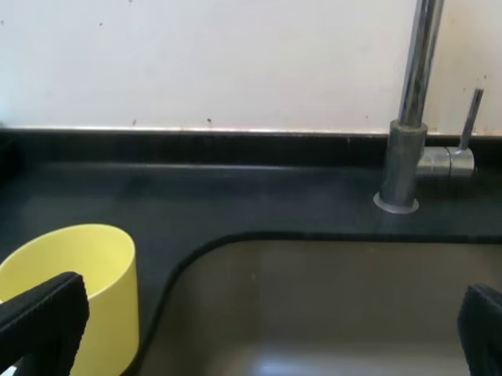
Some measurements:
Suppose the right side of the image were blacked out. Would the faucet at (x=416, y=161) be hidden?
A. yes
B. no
A
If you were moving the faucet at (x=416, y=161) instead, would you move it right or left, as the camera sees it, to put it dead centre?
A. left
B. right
A
